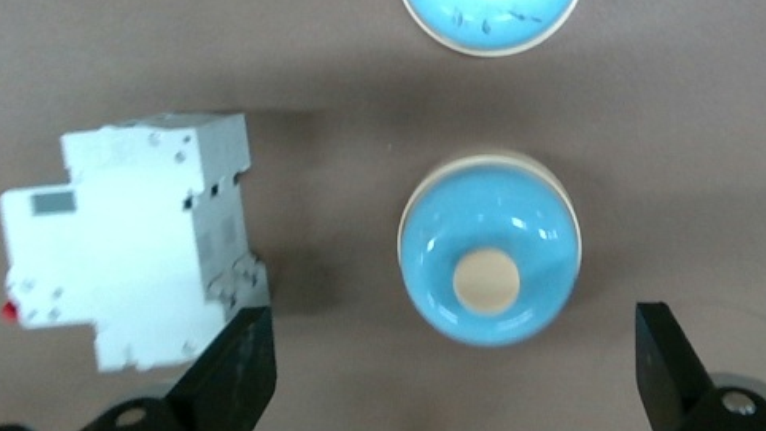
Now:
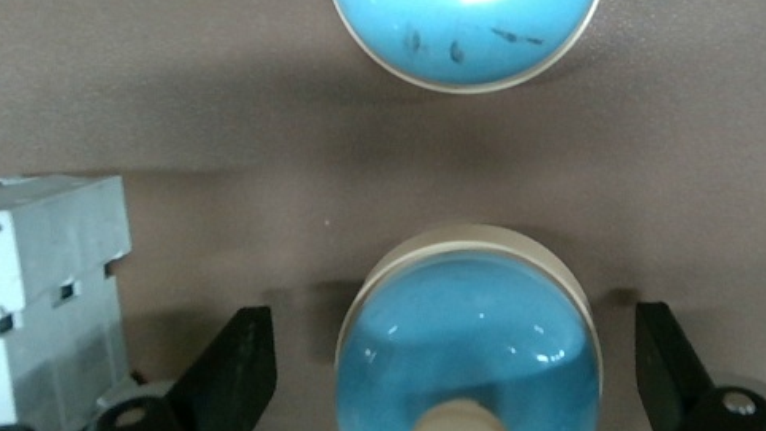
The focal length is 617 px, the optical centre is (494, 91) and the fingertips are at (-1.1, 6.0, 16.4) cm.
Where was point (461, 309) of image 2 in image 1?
[487, 198]
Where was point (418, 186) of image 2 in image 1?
[455, 122]
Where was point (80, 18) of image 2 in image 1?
[215, 2]
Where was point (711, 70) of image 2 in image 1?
[660, 42]
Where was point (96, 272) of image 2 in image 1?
[230, 179]
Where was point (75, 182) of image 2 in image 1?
[215, 116]
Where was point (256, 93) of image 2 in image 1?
[340, 55]
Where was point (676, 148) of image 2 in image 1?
[637, 97]
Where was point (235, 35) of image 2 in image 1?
[326, 15]
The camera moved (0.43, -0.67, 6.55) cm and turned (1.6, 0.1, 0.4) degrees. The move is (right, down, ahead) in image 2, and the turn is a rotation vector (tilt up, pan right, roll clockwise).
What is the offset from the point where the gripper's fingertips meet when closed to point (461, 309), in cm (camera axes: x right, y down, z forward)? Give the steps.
In image 1: (487, 198)
Lens distortion: small
Without the rotation = (487, 198) rotated by (-1.6, -0.1, -0.4) degrees = (487, 216)
Parallax in y = 216 - 309 = -93 px
Pixels from centre = 216 - 91 = 125 px
Depth = (focal length · move down - pixels from centre · move ahead) / parallax = (617 · (-0.67) - 125 · 6.55) / (-93) = (-413.39 - 818.75) / (-93) = -1232.14 / (-93) = 13.2 cm
Right of the camera = (x - centre x) · depth / focal length = (461 - 494) · 13.2 / 617 = -0.7 cm
Down from the camera = (y - centre y) · depth / focal length = (309 - 91) · 13.2 / 617 = 4.7 cm
Offset = (right, down, depth) - fingertips = (-0.7, 4.7, 13.2) - (-1.1, 6.0, 16.4) = (0.4, -1.3, -3.2) cm
Would closing now pinch that exact spot? maybe
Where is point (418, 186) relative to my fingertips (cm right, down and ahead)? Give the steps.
In image 1: (455, 122)
Lens distortion: small
Without the rotation = (455, 122) rotated by (-1.6, -0.1, -0.4) degrees = (454, 140)
Parallax in y = 140 - 186 = -46 px
Pixels from centre = 140 - 91 = 49 px
Depth = (focal length · move down - pixels from centre · move ahead) / parallax = (617 · (-0.67) - 49 · 6.55) / (-46) = (-413.39 - 320.95) / (-46) = -734.34 / (-46) = 16.0 cm
Right of the camera = (x - centre x) · depth / focal length = (418 - 494) · 16.0 / 617 = -2.0 cm
Down from the camera = (y - centre y) · depth / focal length = (186 - 91) · 16.0 / 617 = 2.5 cm
Offset = (right, down, depth) - fingertips = (-2.0, 2.5, 16.0) - (-1.1, 6.0, 16.4) = (-0.9, -3.5, -0.4) cm
Would closing now pinch that exact spot? no
